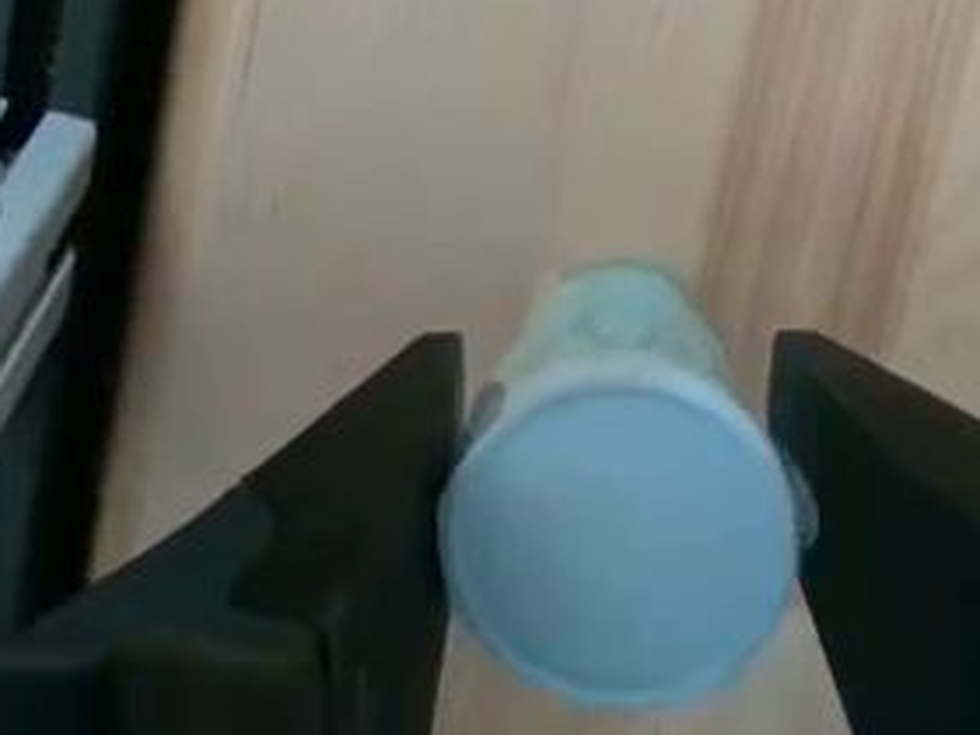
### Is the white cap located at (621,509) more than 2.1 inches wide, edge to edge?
No

